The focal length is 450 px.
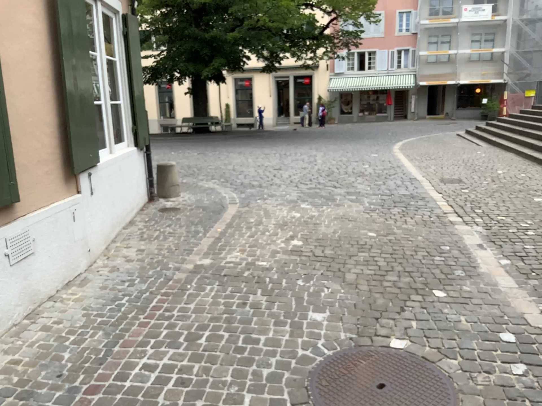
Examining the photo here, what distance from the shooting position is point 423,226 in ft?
15.8

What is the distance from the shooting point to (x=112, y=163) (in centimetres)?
475

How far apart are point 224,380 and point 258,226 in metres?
2.68

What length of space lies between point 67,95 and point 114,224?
1365 mm

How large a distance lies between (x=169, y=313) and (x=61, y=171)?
1.41m

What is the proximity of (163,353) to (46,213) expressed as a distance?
55.5 inches

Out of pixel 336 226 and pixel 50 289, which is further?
pixel 336 226

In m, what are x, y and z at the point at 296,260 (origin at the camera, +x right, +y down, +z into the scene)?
(0.26, 0.50, 3.99)

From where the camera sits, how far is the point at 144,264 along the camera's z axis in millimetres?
3891

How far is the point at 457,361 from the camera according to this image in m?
2.44

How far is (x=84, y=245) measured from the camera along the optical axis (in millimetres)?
3877

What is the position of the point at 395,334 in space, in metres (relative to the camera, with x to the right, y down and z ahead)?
(0.78, 0.79, 2.75)

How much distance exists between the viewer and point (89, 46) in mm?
4516

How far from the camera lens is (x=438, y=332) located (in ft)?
9.06

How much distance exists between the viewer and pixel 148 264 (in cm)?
389

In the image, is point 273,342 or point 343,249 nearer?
point 273,342

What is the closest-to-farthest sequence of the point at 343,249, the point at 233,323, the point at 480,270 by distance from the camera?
the point at 233,323, the point at 480,270, the point at 343,249

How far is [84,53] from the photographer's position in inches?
173

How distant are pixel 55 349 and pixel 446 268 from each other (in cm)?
294

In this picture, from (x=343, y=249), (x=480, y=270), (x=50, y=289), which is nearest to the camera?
(x=50, y=289)

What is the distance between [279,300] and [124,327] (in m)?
1.05

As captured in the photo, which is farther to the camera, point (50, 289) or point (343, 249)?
point (343, 249)

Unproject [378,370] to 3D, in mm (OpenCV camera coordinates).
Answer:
(592, 880, 2393)
